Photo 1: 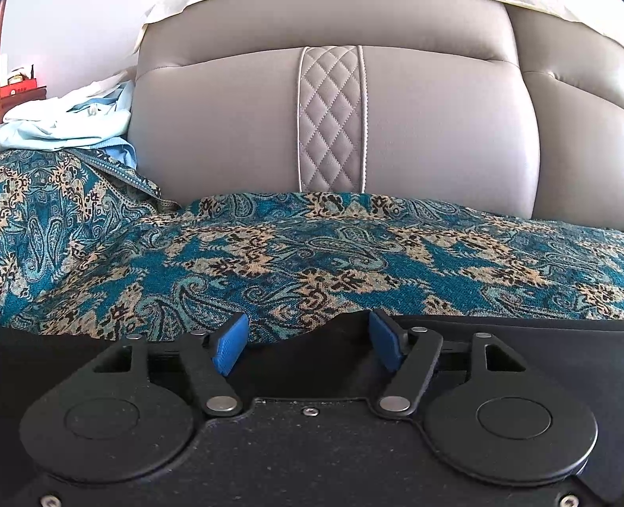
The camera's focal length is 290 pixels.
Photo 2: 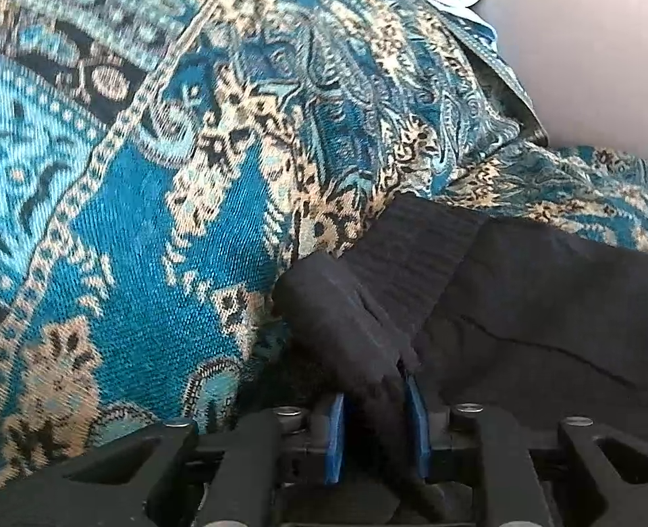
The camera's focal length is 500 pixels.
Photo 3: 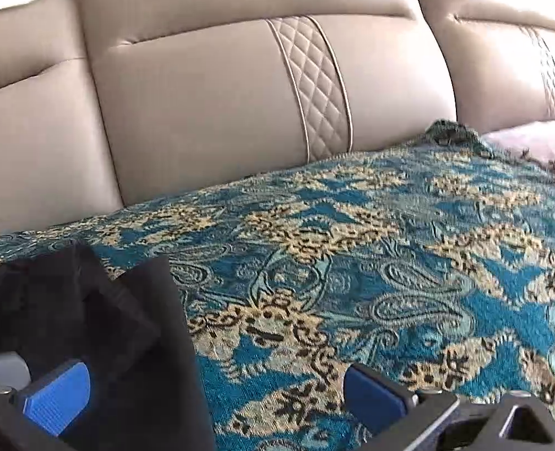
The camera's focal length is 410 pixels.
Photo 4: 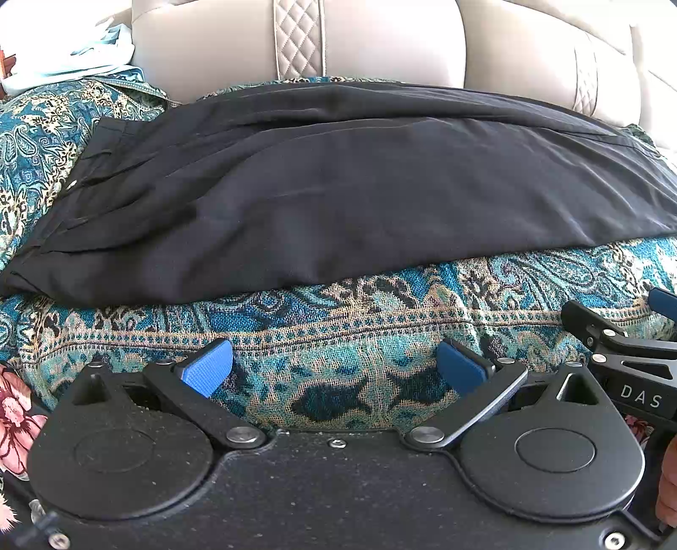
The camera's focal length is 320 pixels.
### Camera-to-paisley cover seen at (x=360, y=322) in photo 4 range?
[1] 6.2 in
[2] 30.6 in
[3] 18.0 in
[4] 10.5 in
1

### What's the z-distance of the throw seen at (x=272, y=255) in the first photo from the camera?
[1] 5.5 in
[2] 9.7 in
2

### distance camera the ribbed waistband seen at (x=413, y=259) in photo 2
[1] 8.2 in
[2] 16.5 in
1

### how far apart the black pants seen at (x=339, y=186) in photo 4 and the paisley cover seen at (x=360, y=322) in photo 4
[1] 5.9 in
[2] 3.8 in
2

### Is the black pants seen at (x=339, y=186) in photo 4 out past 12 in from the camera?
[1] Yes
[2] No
2

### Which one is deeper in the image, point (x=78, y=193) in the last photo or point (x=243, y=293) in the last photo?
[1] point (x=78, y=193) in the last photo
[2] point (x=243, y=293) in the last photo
1

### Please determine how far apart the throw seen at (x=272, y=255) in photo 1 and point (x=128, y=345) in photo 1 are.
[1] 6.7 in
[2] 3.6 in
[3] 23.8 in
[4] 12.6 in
1

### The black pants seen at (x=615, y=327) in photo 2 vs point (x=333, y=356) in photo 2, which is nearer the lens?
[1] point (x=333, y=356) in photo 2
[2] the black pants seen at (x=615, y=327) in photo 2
1

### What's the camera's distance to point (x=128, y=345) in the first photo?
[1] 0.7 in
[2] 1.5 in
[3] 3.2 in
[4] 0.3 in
3

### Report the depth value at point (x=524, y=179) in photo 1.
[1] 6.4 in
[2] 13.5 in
2

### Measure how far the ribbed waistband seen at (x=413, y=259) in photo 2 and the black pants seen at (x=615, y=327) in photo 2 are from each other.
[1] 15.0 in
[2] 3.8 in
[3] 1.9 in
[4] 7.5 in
2

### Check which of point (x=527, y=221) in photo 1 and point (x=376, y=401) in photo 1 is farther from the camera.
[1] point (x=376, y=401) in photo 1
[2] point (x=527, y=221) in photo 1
2

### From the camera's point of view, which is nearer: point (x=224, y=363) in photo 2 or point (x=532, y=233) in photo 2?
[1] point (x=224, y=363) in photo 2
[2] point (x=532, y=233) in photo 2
1

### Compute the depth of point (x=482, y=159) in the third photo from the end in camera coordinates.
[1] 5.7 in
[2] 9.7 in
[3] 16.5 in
3

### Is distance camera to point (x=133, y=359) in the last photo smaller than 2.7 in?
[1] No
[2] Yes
1

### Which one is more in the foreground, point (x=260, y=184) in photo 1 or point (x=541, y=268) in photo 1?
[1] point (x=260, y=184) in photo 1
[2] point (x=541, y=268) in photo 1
2

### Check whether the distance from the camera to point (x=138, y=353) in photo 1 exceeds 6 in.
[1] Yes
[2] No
2

